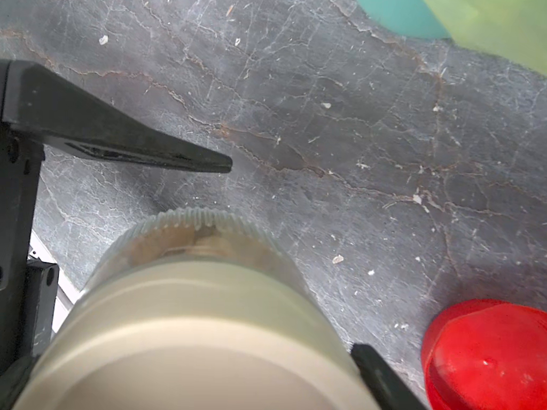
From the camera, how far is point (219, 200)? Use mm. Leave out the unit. 245
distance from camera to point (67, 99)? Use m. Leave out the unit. 0.108
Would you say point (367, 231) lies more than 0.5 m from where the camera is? Nope.
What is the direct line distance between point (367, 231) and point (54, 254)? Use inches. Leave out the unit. 9.2
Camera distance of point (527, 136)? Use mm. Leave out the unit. 225
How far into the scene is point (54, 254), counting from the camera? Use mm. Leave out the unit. 264
